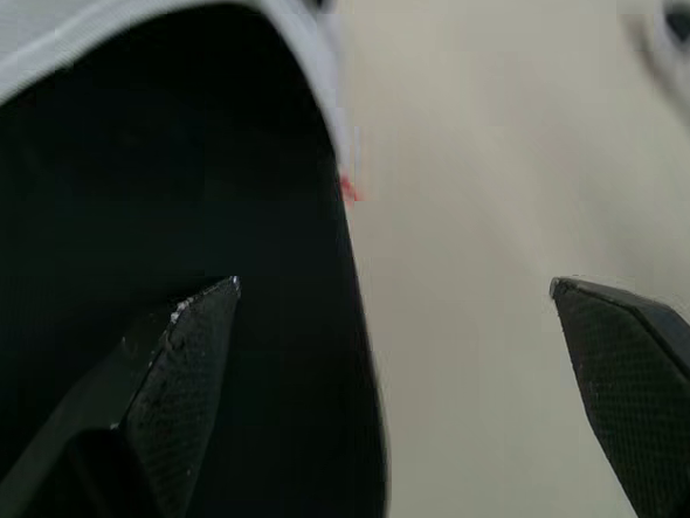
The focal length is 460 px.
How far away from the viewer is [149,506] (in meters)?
0.062

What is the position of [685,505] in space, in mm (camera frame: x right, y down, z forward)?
(45, 33, 59)

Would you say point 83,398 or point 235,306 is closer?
point 83,398

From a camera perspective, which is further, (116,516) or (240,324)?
(240,324)

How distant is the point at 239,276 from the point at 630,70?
351 mm

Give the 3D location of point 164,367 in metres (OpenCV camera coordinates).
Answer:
(-0.026, 0.016, 0.067)

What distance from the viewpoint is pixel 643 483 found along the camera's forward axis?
0.218 feet

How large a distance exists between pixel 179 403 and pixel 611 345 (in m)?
0.071

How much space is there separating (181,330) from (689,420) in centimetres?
7.3

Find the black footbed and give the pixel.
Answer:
(143, 152)

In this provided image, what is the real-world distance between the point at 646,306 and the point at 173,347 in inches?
2.96

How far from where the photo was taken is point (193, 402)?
76mm

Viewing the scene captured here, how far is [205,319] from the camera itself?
0.271 ft

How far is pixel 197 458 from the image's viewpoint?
0.076 meters

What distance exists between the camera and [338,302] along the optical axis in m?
0.109

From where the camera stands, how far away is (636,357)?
0.227ft

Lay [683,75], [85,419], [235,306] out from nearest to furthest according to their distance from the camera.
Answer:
[85,419]
[235,306]
[683,75]

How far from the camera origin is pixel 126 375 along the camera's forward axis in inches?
2.47
